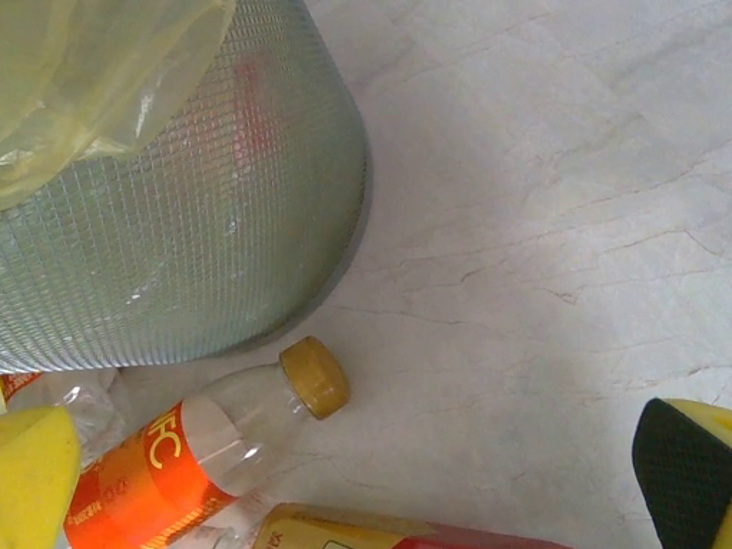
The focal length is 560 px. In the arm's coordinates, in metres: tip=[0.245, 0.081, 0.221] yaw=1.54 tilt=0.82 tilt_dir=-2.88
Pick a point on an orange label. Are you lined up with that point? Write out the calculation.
Orange label: pixel (168, 469)
Going straight down, the gripper lands at: (476, 411)
Gap right in the picture ~ -0.140 m
Gap up in the picture ~ -0.025 m
Picture right, in the arm's axes = (cos(yaw), sin(yaw)) = (cos(1.54), sin(1.54)) = (0.031, 1.000)
Picture up, in the arm's axes = (-sin(yaw), cos(yaw)) = (-1.000, 0.031)
Move = gap right * picture right + gap up * picture up = -0.140 * (0.031, 1.000) + (-0.025) * (-1.000, 0.031) = (0.021, -0.141) m
Goal = tip + move = (0.245, 0.081) + (0.021, -0.141) = (0.266, -0.060) m
Length of the move = sqrt(0.021**2 + (-0.141)**2) = 0.143 m
Lined up (within 0.02 m)? 0.143 >= 0.02, so no
